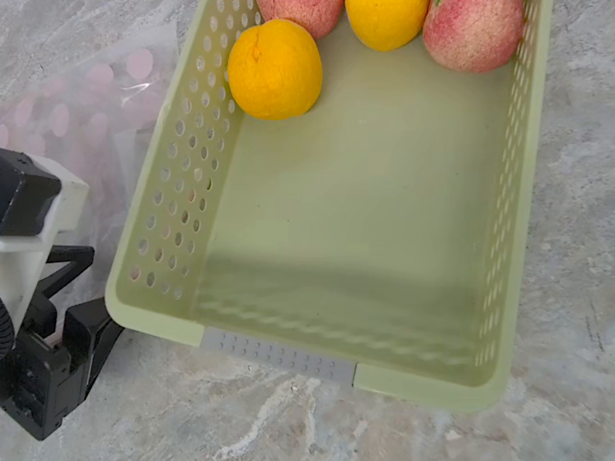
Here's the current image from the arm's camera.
farther one between pixel (182, 143) and the pale green basket seen at (530, 106): Pixel (182, 143).
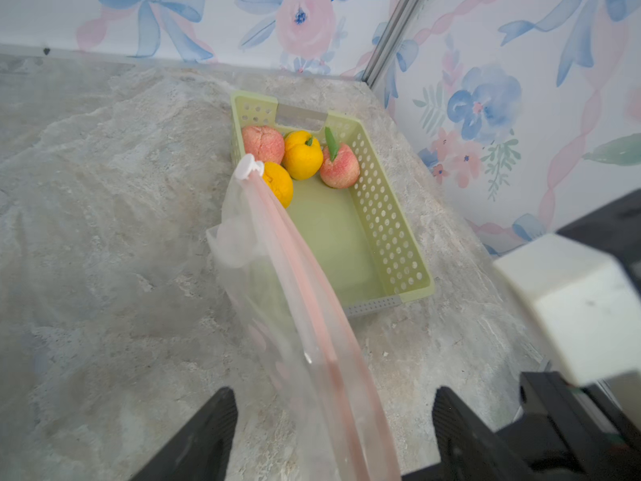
farther one between the peach seen at (340, 166) and pixel (611, 282): The peach seen at (340, 166).
